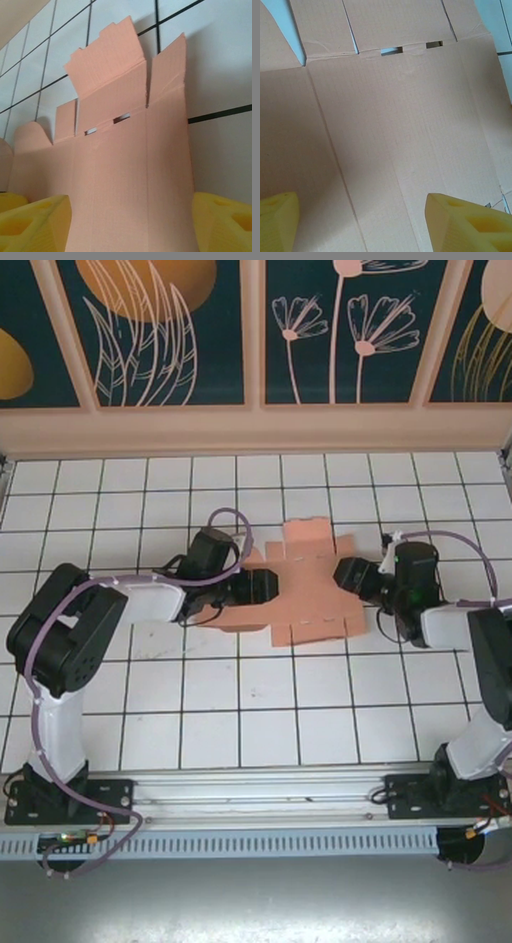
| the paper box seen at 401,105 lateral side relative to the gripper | right |
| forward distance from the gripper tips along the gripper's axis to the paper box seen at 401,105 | 2.9 inches |
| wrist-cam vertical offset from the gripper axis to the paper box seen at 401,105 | 0.8 inches up |
